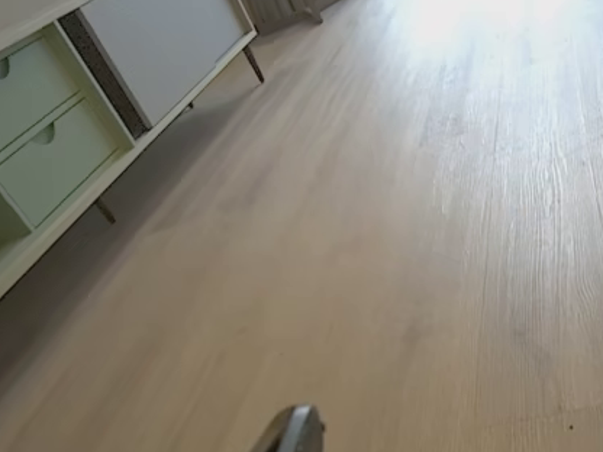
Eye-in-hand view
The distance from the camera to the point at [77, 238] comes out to two hundred twenty-two centimetres.
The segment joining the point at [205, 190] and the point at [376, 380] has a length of one hundred eighteen centimetres.
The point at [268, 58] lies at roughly three hundred sixteen centimetres from the camera.
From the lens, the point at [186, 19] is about two hundred thirty-six centimetres away.
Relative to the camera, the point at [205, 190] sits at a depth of two hundred five centimetres.
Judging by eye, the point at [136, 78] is two hundred six centimetres from the camera.
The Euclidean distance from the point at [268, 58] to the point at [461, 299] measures two hundred thirty centimetres.
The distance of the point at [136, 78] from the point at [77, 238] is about fifty centimetres.
